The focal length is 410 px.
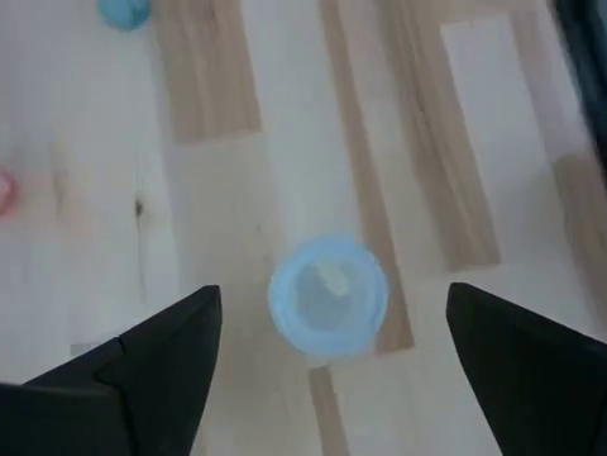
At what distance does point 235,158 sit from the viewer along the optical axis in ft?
0.57

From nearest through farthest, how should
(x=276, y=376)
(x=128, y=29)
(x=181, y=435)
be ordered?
1. (x=181, y=435)
2. (x=276, y=376)
3. (x=128, y=29)

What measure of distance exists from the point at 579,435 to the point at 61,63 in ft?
0.71

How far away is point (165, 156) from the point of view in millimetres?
174

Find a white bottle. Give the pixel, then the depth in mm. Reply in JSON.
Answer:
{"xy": [328, 300], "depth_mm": 109}

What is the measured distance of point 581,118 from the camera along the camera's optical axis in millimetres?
185

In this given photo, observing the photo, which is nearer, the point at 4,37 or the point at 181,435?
the point at 181,435

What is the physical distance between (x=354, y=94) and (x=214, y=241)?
8.9cm

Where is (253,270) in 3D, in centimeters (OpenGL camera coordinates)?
(-2.0, -1.7, -16.7)

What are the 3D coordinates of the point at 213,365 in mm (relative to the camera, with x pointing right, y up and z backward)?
(-21, -32, -96)

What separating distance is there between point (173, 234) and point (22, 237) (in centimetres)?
6.3

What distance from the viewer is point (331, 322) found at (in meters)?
0.11

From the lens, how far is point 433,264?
17.1 centimetres

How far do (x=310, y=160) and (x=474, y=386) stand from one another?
111mm

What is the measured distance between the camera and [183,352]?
7.8 cm

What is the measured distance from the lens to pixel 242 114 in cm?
17.9

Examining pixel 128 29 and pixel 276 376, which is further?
pixel 128 29

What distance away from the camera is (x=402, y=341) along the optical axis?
0.17 meters
